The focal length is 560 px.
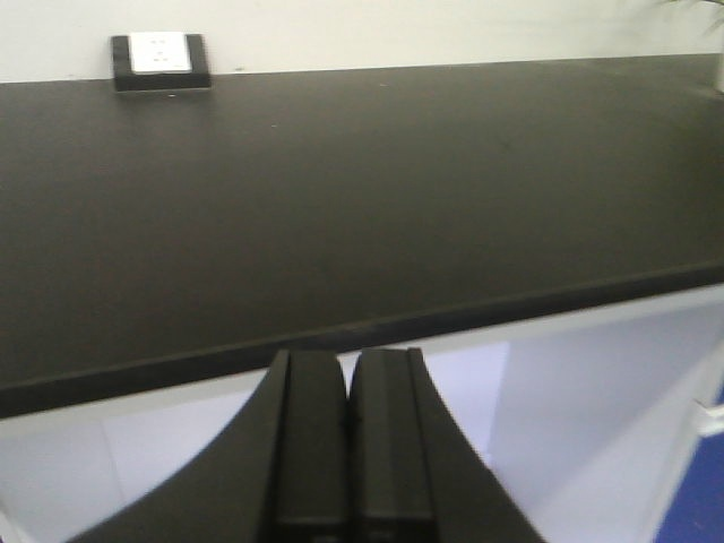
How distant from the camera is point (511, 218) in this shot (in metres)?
0.514

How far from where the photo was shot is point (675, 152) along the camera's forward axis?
2.217 feet

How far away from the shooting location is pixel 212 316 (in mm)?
379

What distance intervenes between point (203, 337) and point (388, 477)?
0.987 ft

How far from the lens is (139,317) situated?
14.75 inches

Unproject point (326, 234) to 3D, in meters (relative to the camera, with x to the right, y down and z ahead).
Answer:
(-0.020, -0.010, 0.479)

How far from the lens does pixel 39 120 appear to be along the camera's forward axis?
73.9 cm

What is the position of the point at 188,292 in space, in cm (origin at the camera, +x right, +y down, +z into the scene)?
(-11.5, 3.3, 39.9)

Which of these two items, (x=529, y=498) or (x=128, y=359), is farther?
(x=529, y=498)

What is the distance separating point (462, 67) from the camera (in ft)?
3.574

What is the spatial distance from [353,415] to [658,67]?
1279mm

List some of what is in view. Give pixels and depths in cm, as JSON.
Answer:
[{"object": "socket box", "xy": [162, 59], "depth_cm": 89.4}, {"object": "wall", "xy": [396, 27], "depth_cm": 105.1}]

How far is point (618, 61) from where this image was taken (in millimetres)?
1177

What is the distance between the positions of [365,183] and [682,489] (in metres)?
0.556

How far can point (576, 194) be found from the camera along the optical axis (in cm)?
56.5

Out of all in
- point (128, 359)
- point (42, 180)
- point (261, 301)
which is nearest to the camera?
point (128, 359)

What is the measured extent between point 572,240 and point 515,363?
1.798 ft

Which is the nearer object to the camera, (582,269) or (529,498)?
(582,269)
